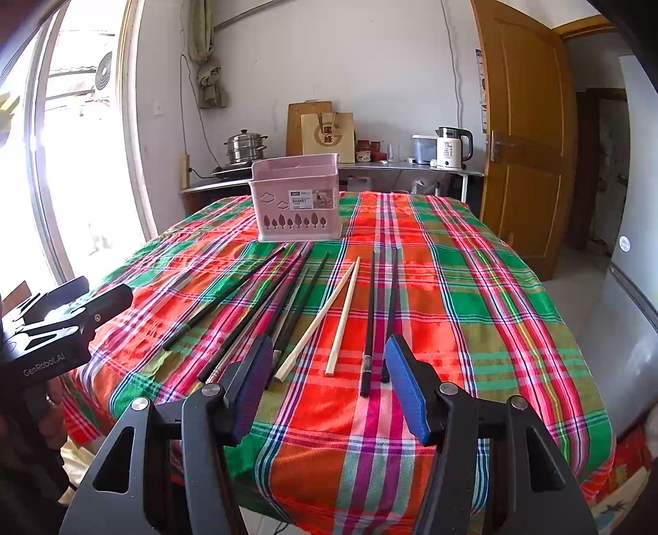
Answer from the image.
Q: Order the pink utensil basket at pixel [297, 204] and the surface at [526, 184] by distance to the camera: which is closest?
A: the pink utensil basket at pixel [297, 204]
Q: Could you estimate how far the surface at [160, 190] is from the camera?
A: 124.1 cm
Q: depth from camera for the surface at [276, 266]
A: 35.0 cm
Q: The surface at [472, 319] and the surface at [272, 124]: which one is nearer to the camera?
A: the surface at [472, 319]
